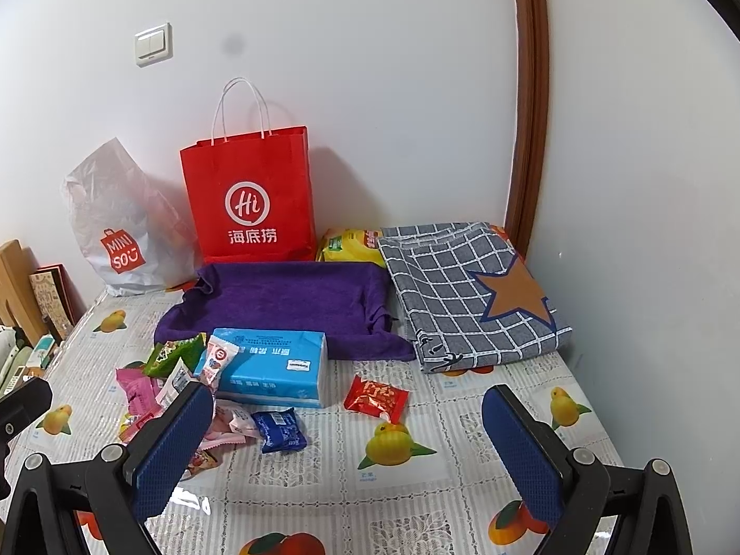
Which object lies further away from the lens, the red packet at (377, 399) or the star?
the star
From end to end, how long is the red packet at (377, 399)?
~6.8 centimetres
From the camera's point of view, is the blue tissue box or the purple towel at (339, 299) farther away?
the purple towel
How much distance lies between the star at (514, 288) and the red packet at (377, 399), point to point?
~32.4 centimetres
Between the yellow packet at (339, 245) and the purple towel at (339, 299), how far is it?
~12.8 centimetres
